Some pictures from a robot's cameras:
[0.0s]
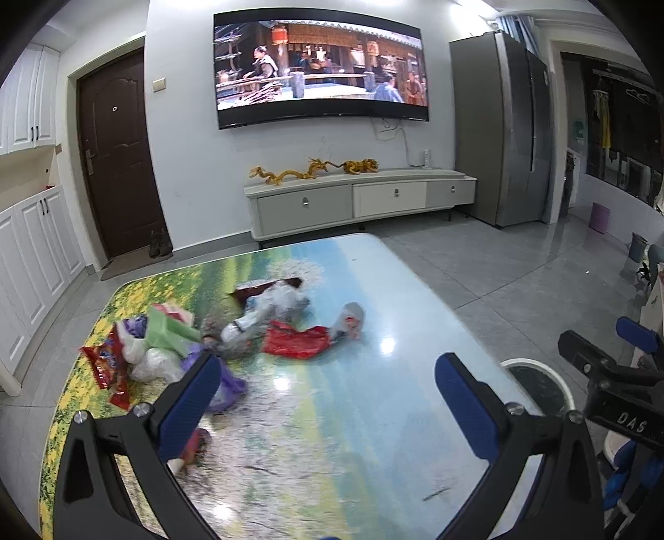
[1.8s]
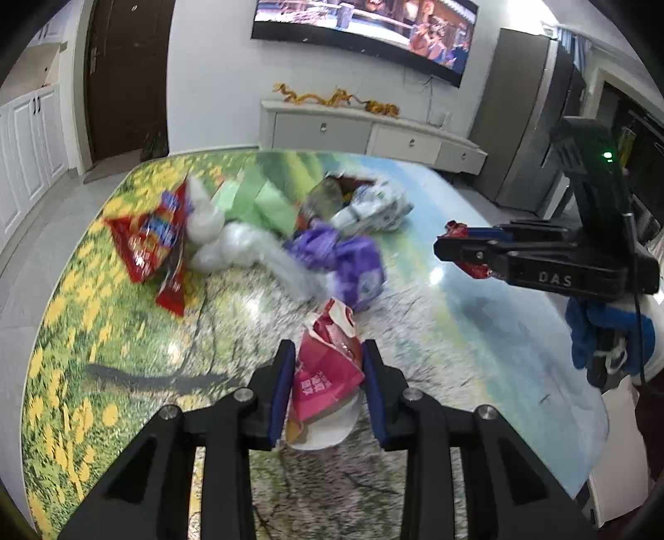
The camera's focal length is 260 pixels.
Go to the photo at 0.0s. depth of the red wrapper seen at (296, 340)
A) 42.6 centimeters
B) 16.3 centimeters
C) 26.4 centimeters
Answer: C)
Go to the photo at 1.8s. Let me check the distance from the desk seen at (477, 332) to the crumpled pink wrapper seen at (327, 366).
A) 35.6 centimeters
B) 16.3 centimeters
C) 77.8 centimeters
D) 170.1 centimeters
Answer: B)
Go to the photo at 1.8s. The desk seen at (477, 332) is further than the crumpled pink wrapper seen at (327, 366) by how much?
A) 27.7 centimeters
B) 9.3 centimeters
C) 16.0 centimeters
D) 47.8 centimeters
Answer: B)
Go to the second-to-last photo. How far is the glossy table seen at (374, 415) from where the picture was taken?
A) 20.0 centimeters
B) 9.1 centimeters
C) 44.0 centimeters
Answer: A)
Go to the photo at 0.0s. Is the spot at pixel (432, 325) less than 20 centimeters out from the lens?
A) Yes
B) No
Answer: B)
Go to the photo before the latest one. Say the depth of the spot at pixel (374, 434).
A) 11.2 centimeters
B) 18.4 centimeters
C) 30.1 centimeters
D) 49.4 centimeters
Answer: B)
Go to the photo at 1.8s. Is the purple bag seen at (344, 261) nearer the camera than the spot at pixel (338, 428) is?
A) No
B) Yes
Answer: A)
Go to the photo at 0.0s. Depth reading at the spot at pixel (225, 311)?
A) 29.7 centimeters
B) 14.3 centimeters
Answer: A)
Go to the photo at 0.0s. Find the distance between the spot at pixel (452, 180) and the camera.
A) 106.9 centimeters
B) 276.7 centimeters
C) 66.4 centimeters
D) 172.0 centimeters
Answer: D)
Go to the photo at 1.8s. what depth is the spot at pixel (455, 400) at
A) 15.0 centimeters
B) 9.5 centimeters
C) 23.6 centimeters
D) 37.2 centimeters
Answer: A)
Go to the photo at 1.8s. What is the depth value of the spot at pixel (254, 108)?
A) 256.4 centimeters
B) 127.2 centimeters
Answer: B)
